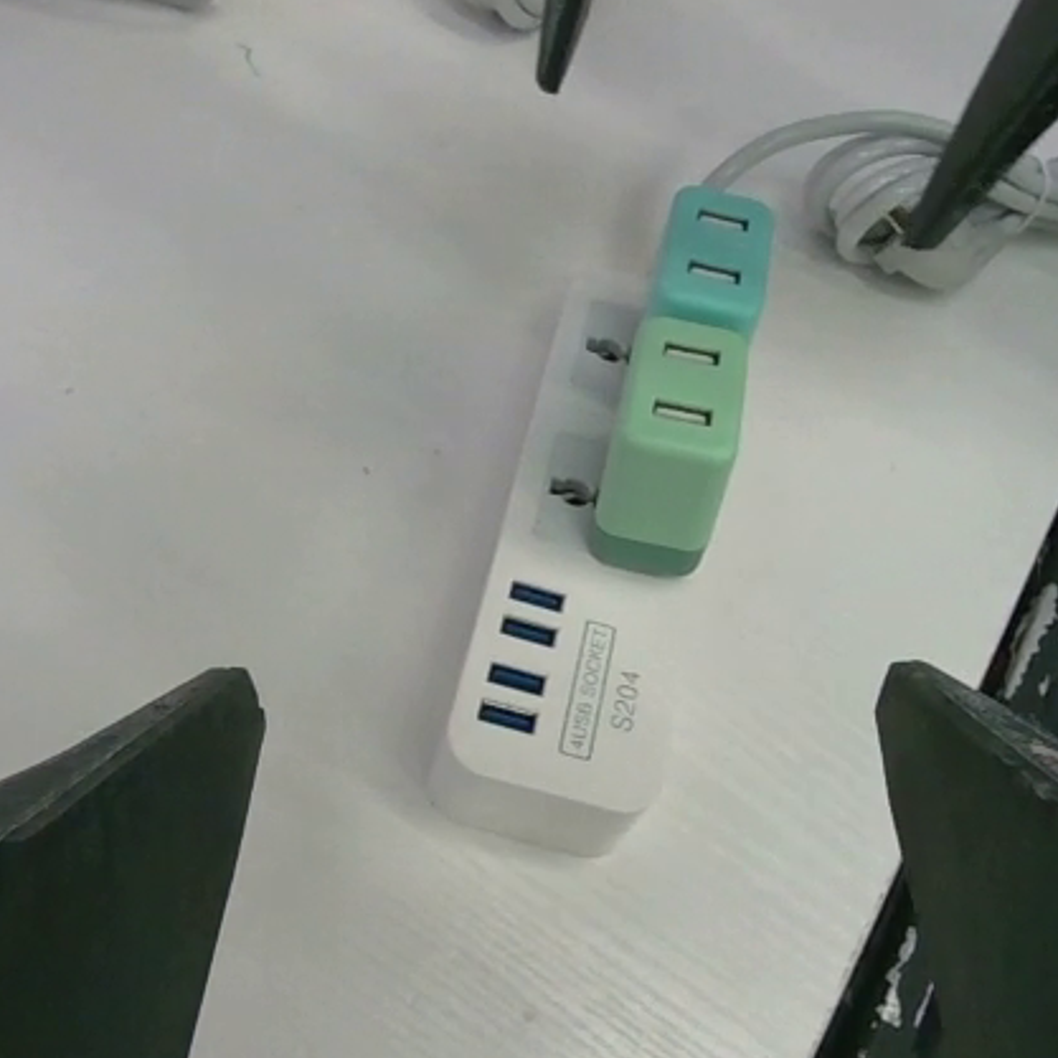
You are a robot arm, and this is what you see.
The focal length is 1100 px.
If the robot picked up the socket strip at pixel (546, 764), it would carry it to the teal plug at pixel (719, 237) by moving it to the right in the frame.
Vertical direction in the photo, the teal plug to the socket strip: down.
